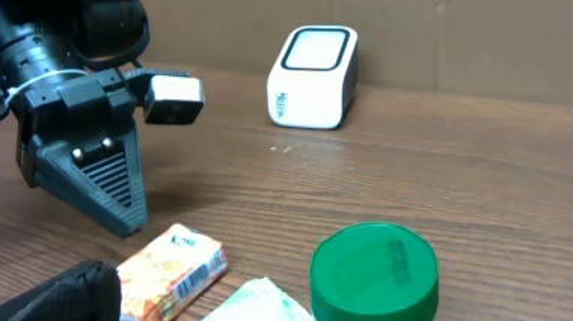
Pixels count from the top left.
How far away from the viewer does the yellow box at (177, 265) sit?
Answer:
33.4 centimeters
The gripper needs to line up with the yellow box at (177, 265); what side-to-side move does that take?
Answer:
12.4 centimeters left
